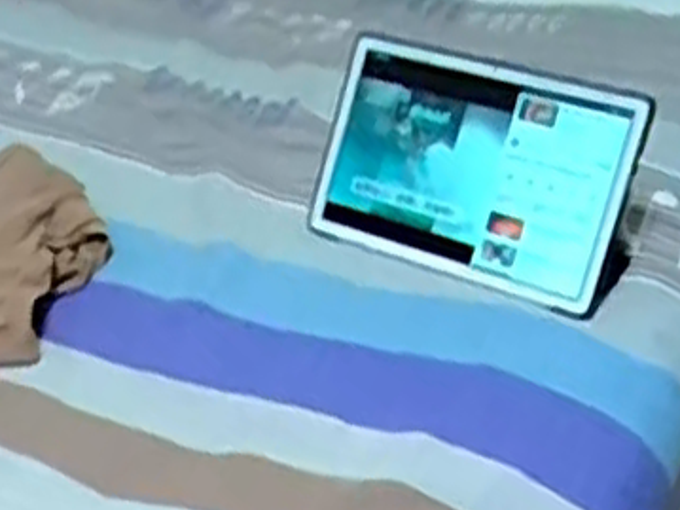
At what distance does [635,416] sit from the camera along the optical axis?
0.807m

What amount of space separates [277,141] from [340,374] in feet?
0.863

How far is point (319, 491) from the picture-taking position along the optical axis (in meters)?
0.741

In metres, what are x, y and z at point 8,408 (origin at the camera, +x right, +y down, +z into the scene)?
(-0.235, 0.109, 0.844)

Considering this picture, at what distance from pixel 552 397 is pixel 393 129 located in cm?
25.4

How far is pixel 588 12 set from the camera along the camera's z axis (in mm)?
1255

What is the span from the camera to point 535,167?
87.4cm

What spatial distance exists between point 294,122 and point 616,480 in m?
0.434

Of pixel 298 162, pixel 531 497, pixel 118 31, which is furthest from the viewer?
pixel 118 31

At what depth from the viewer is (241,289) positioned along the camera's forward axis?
91.5cm

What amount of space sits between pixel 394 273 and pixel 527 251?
0.339 ft

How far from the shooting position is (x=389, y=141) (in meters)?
0.937

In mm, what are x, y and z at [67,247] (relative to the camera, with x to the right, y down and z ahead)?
(-215, -6, 945)

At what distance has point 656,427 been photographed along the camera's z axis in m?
0.809

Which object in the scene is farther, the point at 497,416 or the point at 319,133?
the point at 319,133

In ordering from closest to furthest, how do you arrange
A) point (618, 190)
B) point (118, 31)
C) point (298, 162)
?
point (618, 190), point (298, 162), point (118, 31)

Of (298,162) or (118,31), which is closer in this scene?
(298,162)

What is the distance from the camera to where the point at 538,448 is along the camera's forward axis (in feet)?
2.793

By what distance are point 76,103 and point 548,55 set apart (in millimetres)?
449

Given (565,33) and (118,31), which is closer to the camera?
(565,33)

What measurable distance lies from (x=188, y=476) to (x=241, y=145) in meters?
0.374

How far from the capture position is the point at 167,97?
1.132 m

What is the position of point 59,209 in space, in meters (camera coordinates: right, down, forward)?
(-0.231, -0.037, 0.988)
